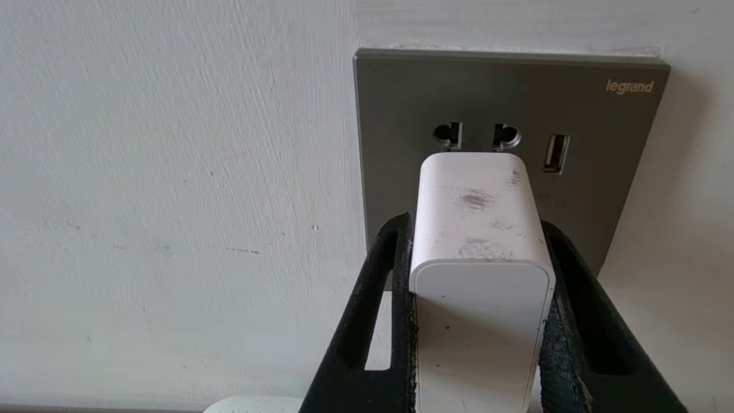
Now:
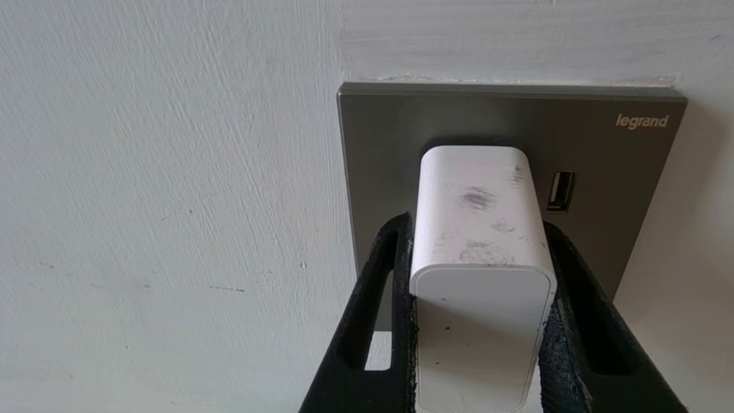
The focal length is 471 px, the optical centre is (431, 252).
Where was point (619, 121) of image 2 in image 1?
[608, 86]
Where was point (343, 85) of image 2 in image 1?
[359, 51]
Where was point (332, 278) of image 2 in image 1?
[341, 240]
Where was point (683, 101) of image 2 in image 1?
[667, 68]
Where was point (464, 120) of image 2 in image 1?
[468, 83]
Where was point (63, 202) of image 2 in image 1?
[93, 163]
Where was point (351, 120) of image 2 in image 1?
[365, 82]
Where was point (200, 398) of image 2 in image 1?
[212, 361]
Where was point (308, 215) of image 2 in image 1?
[321, 177]
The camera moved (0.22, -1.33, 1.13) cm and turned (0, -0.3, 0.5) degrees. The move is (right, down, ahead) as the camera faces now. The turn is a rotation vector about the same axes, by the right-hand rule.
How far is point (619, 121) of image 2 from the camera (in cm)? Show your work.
Match in image 1: (608, 86)
Lens distortion: small
Corrected for the turn = (608, 86) rotated by (0, 0.3, -0.5) degrees = (609, 84)
Parallax in y = 84 - 121 = -37 px
Pixels from centre = 84 - 252 = -168 px
Depth = (focal length * move down - pixels from centre * move ahead) / parallax = (471 * (-1.33) - (-168) * 1.13) / (-37) = (-626.43 - (-189.84)) / (-37) = -436.59 / (-37) = 11.8 cm
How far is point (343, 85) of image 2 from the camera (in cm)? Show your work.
Match in image 1: (359, 51)
Lens distortion: small
Corrected for the turn = (359, 51) rotated by (0, 0.3, -0.5) degrees = (360, 52)
Parallax in y = 52 - 85 = -33 px
Pixels from centre = 52 - 252 = -200 px
Depth = (focal length * move down - pixels from centre * move ahead) / parallax = (471 * (-1.33) - (-200) * 1.13) / (-33) = (-626.43 - (-226)) / (-33) = -400.43 / (-33) = 12.1 cm
